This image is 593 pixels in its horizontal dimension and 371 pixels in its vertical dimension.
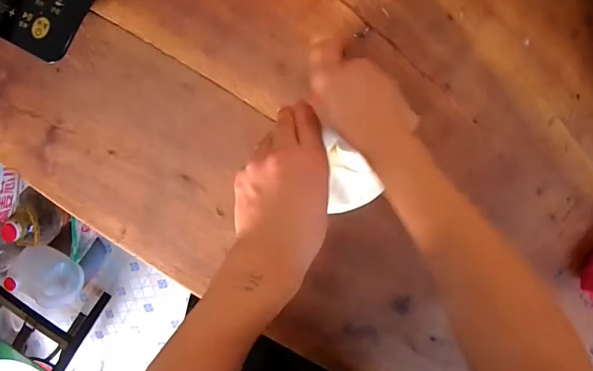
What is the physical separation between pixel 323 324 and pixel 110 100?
36.1 centimetres

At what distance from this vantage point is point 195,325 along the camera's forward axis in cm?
27.9

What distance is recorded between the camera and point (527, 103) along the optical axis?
0.444 m

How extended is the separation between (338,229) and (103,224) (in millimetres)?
273

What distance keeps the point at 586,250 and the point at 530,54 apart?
284mm

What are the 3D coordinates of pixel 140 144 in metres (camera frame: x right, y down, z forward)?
(-0.168, -0.049, 0.441)

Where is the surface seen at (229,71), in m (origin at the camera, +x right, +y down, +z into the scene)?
(-0.069, -0.119, 0.426)

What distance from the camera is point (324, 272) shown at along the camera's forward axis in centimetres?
48.3

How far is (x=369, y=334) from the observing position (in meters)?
0.504

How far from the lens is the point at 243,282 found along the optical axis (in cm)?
29.3

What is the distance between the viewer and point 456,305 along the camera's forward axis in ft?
0.787

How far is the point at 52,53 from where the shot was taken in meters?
0.376

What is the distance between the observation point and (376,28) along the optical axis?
423mm

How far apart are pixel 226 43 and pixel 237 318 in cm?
27.9

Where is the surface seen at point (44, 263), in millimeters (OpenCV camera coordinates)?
(-602, 157, 872)

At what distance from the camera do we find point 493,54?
0.430 meters
